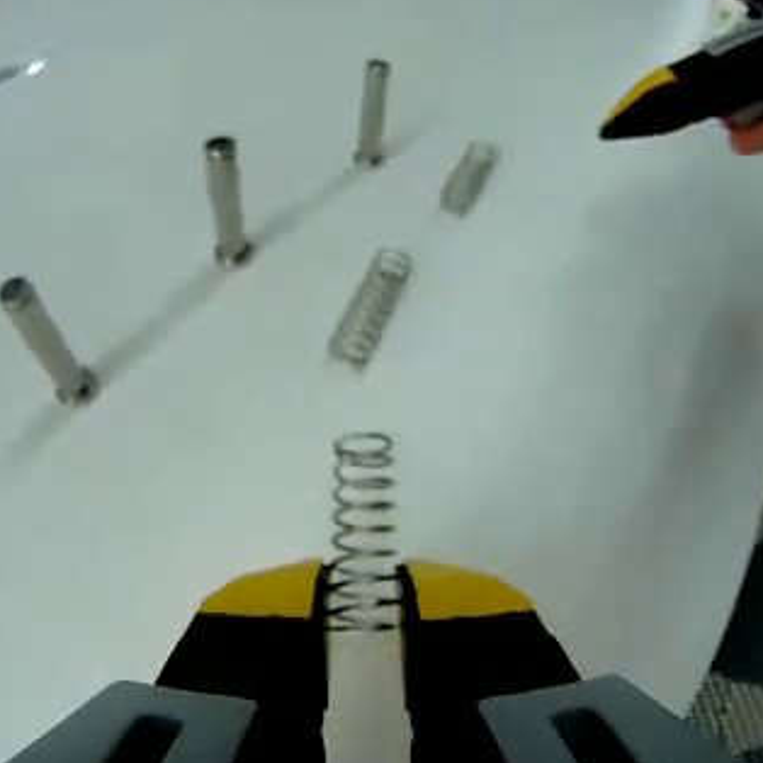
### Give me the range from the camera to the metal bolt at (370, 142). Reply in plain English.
Around 25.5 centimetres.

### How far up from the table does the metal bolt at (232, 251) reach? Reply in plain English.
I'd say 5.7 centimetres.

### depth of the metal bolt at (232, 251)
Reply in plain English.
It's roughly 21.2 centimetres from the lens.

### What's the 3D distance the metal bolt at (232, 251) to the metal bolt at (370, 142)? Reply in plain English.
9.8 centimetres

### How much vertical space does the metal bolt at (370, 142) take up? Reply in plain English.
It stands 5.6 centimetres high.

